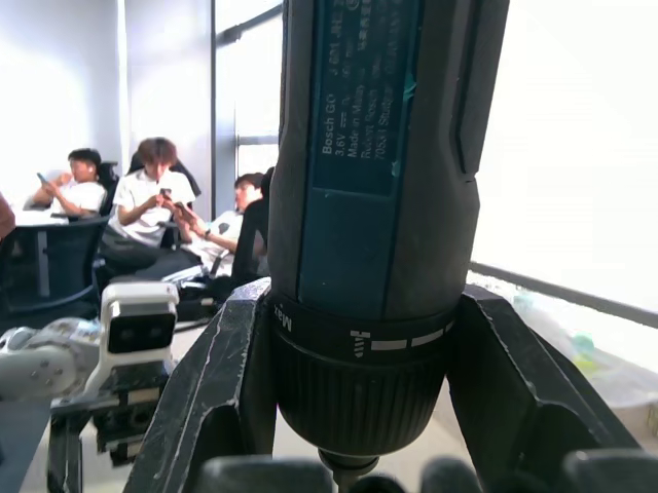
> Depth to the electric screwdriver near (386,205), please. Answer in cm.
~6.3 centimetres.
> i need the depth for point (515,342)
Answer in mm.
~65 millimetres.
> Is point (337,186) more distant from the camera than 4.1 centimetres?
Yes.
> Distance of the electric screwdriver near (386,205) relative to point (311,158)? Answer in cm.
~1.4 centimetres.
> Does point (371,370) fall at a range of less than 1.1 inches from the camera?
No.
